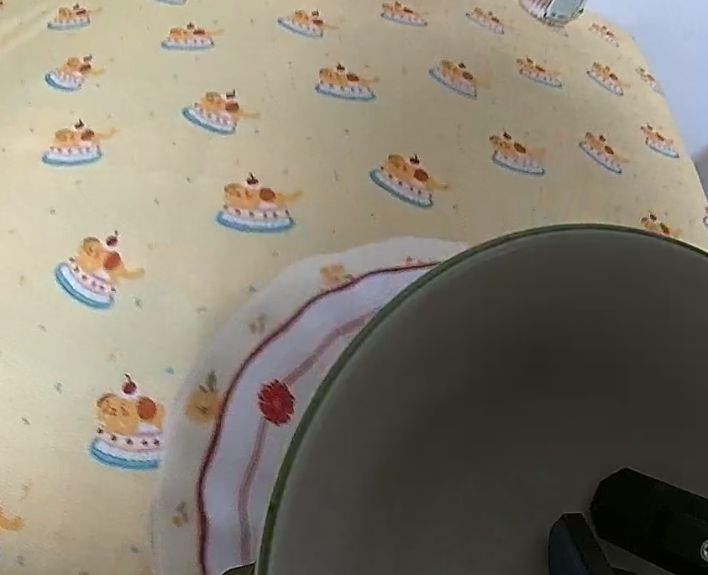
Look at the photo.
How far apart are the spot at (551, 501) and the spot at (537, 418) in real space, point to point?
0.8 in
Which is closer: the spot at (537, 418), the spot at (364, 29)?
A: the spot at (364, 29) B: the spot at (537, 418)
B: the spot at (537, 418)
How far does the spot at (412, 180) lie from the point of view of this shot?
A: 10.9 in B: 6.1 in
A: 10.9 in
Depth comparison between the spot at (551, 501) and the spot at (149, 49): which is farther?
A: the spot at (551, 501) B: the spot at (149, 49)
B: the spot at (149, 49)
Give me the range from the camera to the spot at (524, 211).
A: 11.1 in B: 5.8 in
A: 11.1 in
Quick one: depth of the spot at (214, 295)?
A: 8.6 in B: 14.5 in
A: 8.6 in
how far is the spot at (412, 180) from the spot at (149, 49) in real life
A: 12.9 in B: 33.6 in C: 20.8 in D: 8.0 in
D: 8.0 in
